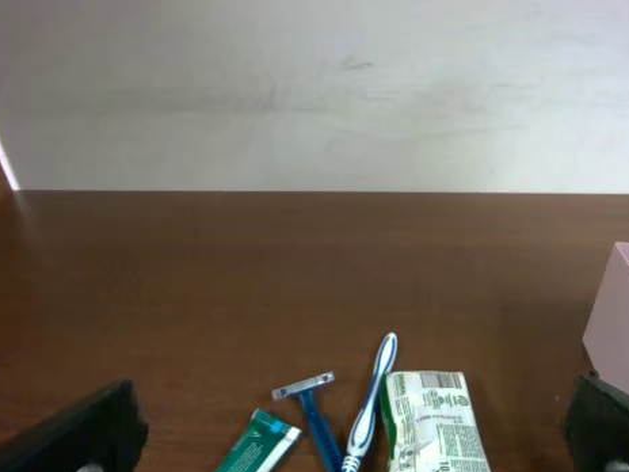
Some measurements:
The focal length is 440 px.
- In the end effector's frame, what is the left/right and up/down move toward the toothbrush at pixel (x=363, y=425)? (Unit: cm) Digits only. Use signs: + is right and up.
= [0.4, -15.3]
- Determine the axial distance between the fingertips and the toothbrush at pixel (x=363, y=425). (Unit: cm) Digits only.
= 13.0
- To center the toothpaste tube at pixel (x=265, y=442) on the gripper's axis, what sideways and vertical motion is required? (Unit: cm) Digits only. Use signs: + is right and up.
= [-5.7, -15.7]
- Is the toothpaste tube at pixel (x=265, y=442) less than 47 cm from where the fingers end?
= Yes.
